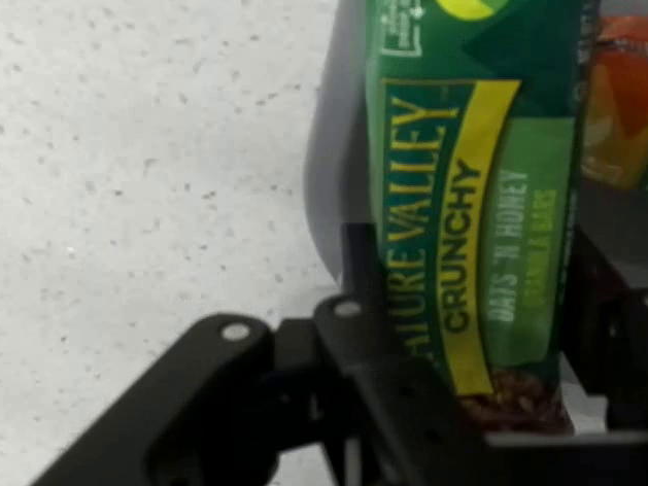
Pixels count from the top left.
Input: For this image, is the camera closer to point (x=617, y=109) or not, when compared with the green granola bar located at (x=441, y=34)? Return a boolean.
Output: false
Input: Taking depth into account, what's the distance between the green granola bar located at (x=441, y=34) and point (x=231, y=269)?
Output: ~144 millimetres
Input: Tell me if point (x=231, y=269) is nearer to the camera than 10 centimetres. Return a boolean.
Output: false
